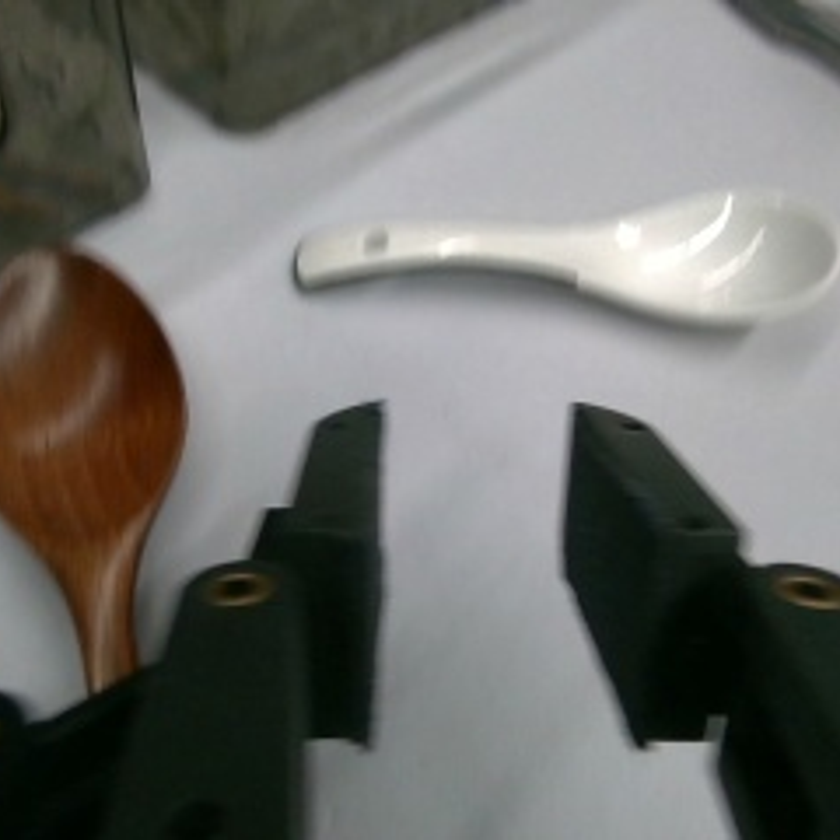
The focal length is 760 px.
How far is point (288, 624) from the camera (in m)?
0.065
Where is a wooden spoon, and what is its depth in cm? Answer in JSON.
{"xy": [71, 404], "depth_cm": 14.7}
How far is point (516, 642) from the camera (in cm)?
14.5
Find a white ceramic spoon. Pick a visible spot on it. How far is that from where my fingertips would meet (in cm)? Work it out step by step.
Where the fingertips would meet: at (474, 470), depth ≈ 11.4 cm
White ceramic spoon: at (726, 257), depth ≈ 19.7 cm
Ahead = object depth - fingertip depth = 19.7 - 11.4 = 8.3 cm
Right of the fingertips ≈ 7.3 cm
Down from the fingertips ≈ -5.0 cm
Straight-line distance = √(ahead² + right² + down²) = √(8.3² + 7.3² + (-5.0)²) = 12.1 cm
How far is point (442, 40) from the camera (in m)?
0.256
